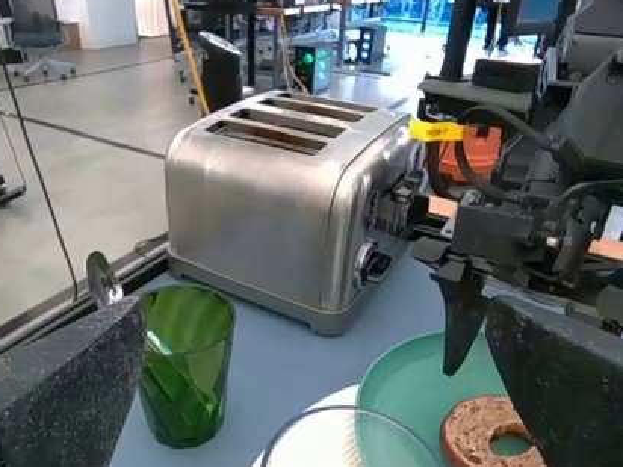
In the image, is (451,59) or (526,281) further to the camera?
(451,59)

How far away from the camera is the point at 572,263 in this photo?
0.331m

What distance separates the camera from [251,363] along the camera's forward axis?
19.90 inches

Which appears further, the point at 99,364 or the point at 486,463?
the point at 486,463

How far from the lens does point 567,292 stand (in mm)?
348

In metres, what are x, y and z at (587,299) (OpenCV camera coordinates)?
(0.186, 0.045, 0.345)

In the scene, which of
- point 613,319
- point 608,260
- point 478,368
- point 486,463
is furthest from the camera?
point 608,260

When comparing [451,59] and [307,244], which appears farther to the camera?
[451,59]

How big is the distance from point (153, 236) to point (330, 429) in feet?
8.119

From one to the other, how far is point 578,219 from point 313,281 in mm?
268

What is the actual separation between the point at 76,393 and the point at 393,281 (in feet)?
2.016

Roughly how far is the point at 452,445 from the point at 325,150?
0.994ft

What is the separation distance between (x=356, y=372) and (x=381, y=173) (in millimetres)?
214

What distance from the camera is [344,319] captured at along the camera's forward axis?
55.2 centimetres

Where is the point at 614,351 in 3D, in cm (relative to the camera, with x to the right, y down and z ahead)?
(4.7, 1.9, 8.0)

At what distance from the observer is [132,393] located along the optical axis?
98 mm

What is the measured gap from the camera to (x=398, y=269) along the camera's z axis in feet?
2.281

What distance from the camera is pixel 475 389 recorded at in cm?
48.4

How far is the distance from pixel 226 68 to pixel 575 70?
1416 mm

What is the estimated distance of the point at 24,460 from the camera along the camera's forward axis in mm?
62

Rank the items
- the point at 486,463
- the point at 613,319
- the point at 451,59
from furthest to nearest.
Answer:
1. the point at 451,59
2. the point at 486,463
3. the point at 613,319

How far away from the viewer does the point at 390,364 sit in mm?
485

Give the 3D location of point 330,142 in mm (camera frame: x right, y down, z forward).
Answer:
(19, -99, 543)
